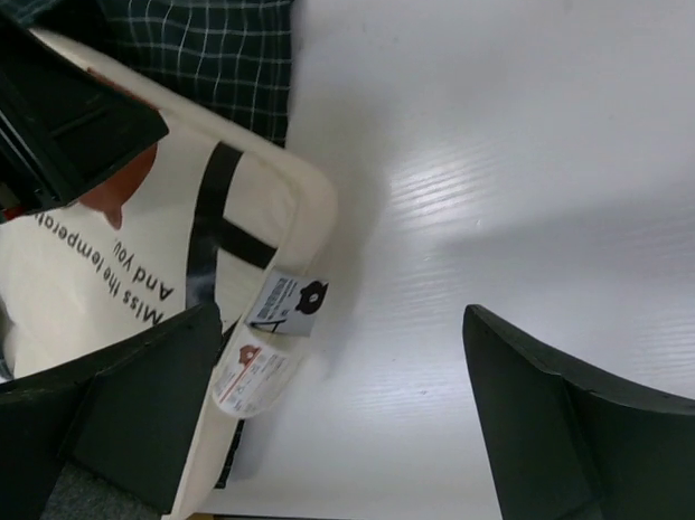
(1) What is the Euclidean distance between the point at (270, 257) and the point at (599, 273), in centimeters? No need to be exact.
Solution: around 18 centimeters
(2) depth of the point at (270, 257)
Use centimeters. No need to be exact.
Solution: around 23 centimeters
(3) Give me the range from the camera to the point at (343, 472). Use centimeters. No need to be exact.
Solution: around 33 centimeters
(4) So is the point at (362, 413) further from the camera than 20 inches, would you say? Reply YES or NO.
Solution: NO
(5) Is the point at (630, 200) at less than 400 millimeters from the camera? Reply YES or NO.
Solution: YES
